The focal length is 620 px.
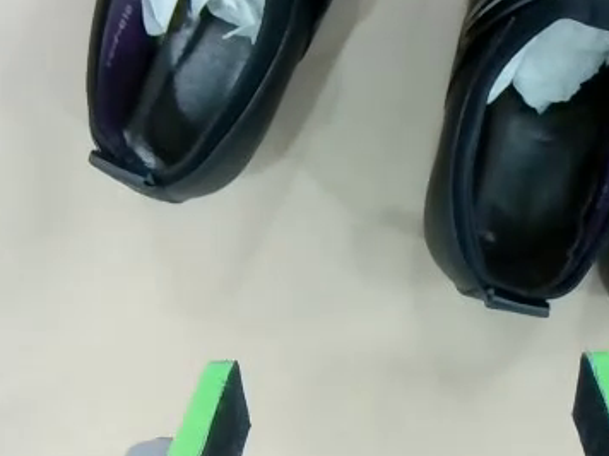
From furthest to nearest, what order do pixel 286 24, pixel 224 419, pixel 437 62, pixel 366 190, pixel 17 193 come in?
pixel 17 193 → pixel 366 190 → pixel 437 62 → pixel 286 24 → pixel 224 419

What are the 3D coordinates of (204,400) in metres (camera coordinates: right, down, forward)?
(-0.021, 0.035, 0.124)

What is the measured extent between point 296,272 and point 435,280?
0.236 feet

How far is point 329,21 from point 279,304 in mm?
149

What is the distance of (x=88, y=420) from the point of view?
0.373 meters

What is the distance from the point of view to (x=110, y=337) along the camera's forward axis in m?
0.352

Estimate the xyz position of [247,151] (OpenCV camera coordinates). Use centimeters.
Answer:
(-2.5, -3.2, 26.1)

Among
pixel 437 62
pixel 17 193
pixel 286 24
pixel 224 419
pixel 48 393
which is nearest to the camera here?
pixel 224 419

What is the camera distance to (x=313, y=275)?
0.324 metres

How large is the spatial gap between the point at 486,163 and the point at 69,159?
218mm

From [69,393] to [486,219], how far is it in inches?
10.82

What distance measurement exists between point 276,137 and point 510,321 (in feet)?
0.513

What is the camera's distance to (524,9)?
197mm

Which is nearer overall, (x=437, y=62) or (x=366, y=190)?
(x=437, y=62)

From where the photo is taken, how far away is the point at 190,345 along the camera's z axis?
34.6cm

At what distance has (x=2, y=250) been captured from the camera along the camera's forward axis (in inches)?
13.67

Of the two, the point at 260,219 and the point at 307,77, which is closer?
the point at 307,77

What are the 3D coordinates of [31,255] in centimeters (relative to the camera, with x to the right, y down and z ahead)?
(-16.2, 1.7, 34.5)

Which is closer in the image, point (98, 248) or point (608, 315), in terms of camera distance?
point (608, 315)

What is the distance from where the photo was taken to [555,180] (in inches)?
10.10

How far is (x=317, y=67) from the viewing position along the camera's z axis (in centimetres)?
29.5

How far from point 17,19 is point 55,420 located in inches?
9.75

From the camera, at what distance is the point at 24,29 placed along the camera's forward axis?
1.012ft
